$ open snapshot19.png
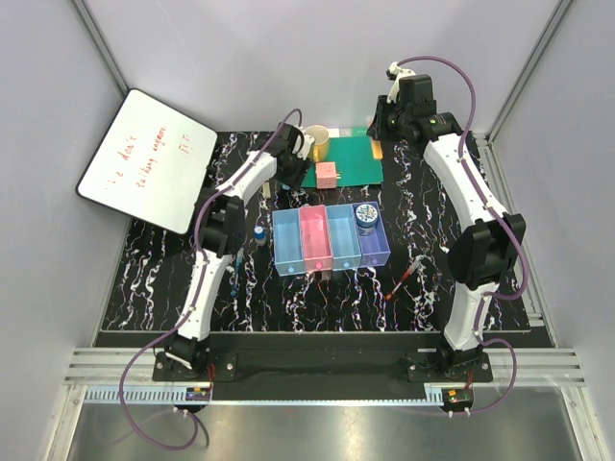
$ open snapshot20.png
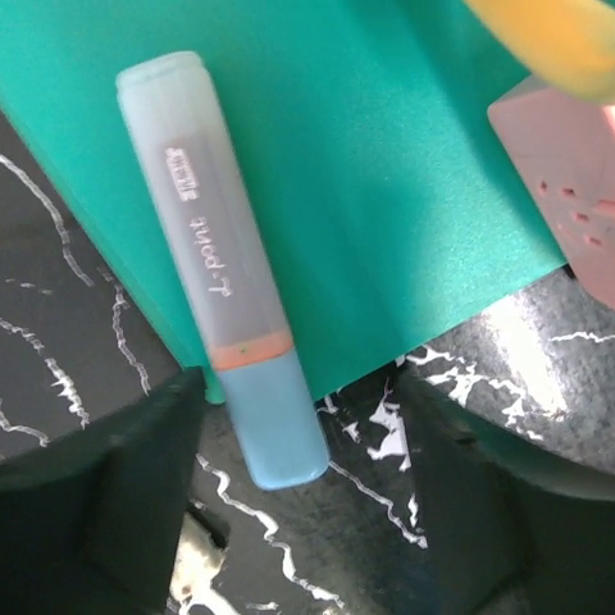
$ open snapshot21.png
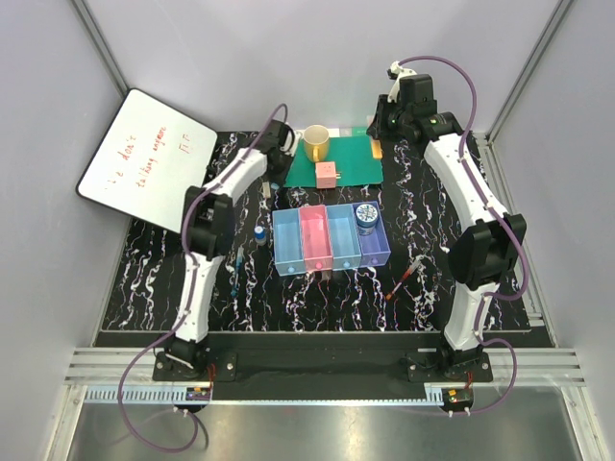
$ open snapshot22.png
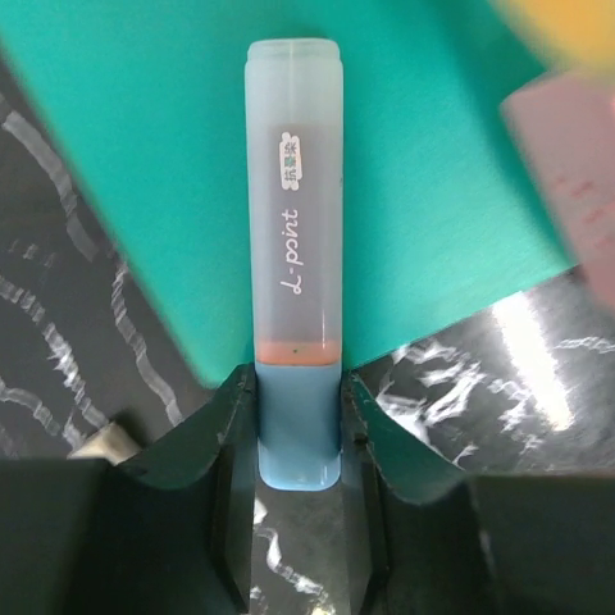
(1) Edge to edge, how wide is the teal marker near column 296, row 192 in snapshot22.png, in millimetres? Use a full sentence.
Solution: The teal marker near column 296, row 192 in snapshot22.png is approximately 23 mm in width.
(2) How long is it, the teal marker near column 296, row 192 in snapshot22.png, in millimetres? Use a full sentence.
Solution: Measured end to end, the teal marker near column 296, row 192 in snapshot22.png is approximately 115 mm.
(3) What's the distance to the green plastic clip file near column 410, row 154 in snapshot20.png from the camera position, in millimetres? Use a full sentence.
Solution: The camera sees the green plastic clip file near column 410, row 154 in snapshot20.png at a depth of 132 mm.
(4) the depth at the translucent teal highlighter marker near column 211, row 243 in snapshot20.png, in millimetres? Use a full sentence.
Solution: The camera is separated from the translucent teal highlighter marker near column 211, row 243 in snapshot20.png by 126 mm.
